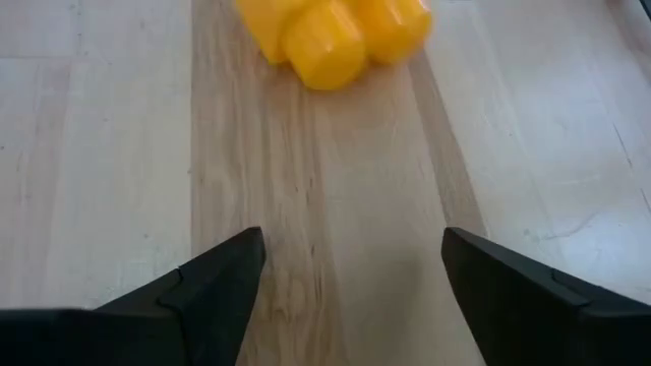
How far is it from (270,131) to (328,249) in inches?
1.89

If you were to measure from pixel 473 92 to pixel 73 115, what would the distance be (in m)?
0.154

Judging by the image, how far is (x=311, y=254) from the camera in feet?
0.362

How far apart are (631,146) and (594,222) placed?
44mm

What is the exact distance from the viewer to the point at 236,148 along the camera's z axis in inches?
4.65

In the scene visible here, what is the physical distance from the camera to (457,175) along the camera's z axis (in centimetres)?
12.6

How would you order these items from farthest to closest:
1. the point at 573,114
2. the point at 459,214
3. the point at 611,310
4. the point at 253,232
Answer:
the point at 573,114 > the point at 459,214 > the point at 253,232 > the point at 611,310

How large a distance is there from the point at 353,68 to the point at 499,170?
0.229ft

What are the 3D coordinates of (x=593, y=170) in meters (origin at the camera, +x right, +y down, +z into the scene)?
(0.111, -0.007, 0.135)

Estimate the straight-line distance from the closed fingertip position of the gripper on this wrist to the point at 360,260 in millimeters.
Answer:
7

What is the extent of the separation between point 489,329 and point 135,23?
160 mm

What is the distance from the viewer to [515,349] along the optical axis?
0.073 metres

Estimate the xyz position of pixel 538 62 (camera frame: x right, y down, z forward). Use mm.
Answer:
(97, -57, 150)

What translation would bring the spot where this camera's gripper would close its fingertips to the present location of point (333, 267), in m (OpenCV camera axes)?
(-0.008, 0.008, 0.000)

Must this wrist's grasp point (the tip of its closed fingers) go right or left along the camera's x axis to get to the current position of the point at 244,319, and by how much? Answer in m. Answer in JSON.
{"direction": "left", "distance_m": 0.033}

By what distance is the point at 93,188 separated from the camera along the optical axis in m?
0.108

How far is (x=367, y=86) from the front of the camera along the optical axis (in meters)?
0.134

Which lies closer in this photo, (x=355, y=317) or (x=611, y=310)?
(x=611, y=310)

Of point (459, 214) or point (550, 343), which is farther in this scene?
point (459, 214)

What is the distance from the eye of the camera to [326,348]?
102 mm

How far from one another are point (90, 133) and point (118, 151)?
1.2 cm

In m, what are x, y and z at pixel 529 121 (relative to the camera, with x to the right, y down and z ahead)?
(0.086, -0.028, 0.139)

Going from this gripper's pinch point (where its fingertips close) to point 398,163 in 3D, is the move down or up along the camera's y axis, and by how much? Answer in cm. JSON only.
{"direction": "up", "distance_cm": 2.8}

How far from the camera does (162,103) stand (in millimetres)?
120

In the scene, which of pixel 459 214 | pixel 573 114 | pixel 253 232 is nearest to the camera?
pixel 253 232

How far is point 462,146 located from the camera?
5.14 inches

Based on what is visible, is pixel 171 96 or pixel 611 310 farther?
pixel 171 96
